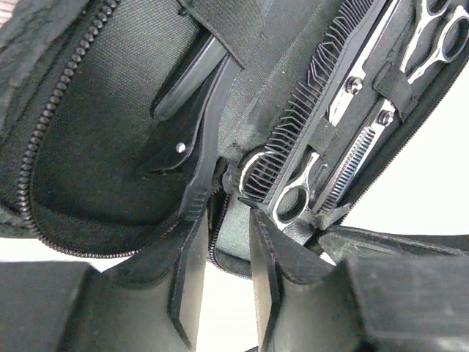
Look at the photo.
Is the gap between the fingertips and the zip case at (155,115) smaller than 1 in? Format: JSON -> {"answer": false}
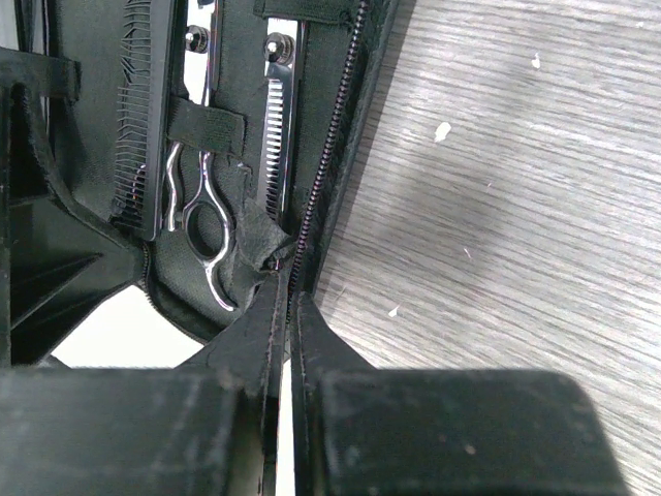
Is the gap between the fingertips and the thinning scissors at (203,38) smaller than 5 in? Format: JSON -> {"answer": true}
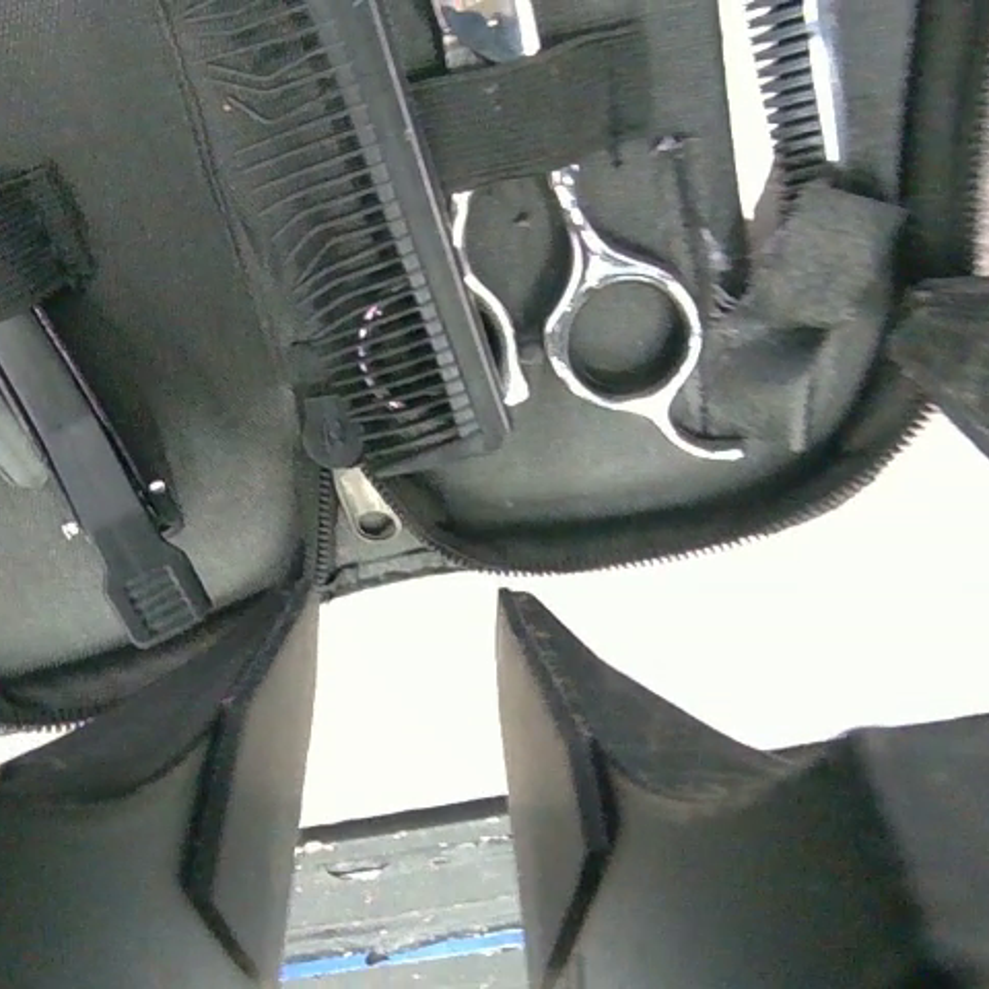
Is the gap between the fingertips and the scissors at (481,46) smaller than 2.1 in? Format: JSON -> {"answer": false}
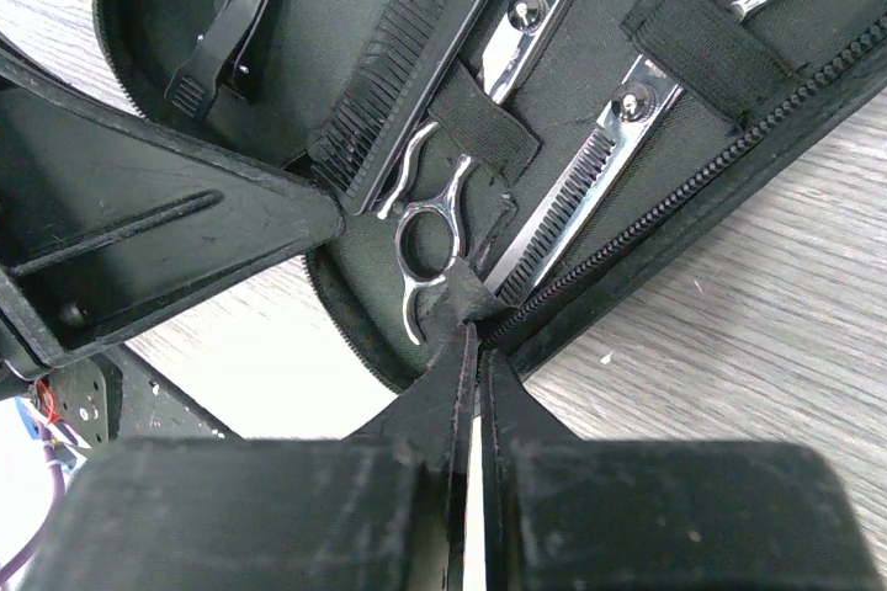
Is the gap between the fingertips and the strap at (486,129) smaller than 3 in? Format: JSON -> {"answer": true}
